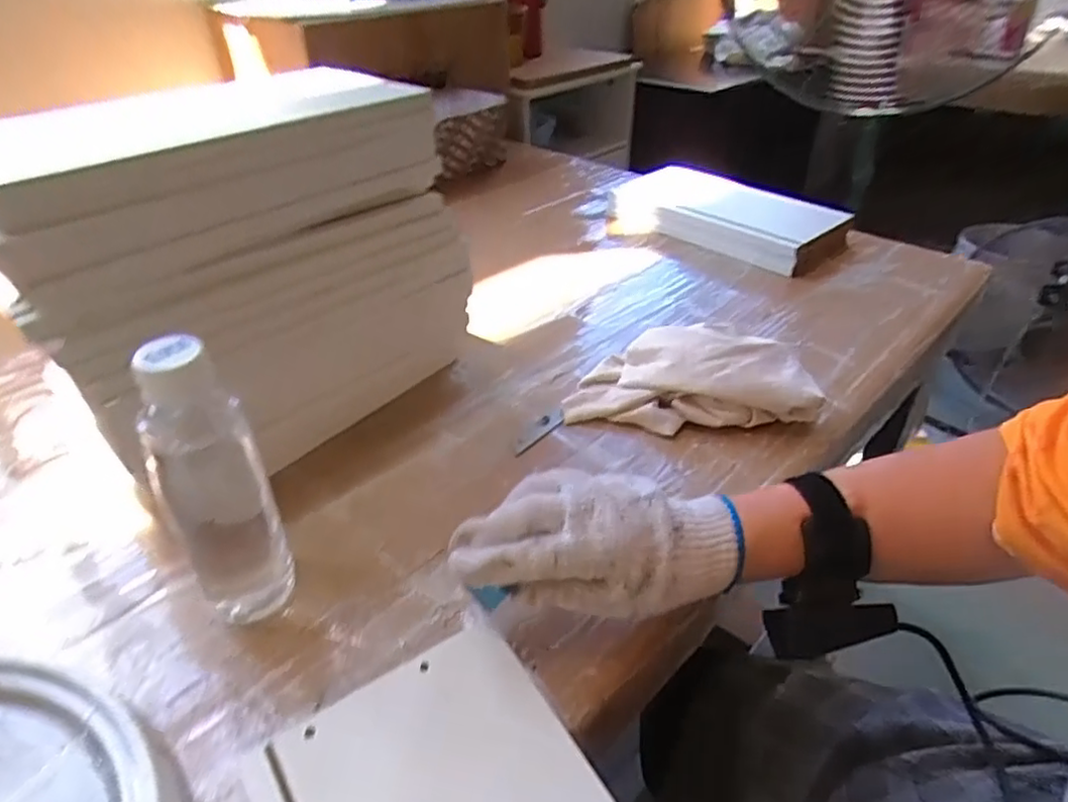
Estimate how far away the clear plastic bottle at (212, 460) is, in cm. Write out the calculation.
Edges: (159, 338), (257, 621)
Physical size ~ 16.8 cm
Size in pixels = sqrt((257 - 159)**2 + (621 - 338)**2) = 299 px
Focal length ~ 660 px
Distance = focal length * physical size / size in pixels = 660 * 16.8 / 299 = 37.1 cm
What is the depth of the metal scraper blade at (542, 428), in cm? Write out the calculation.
Edges: (514, 448), (563, 411)
Physical size ~ 5.3 cm
Size in pixels = sqrt((563 - 514)**2 + (448 - 411)**2) = 61 px
Distance = focal length * physical size / size in pixels = 660 * 5.3 / 61 = 57.3 cm
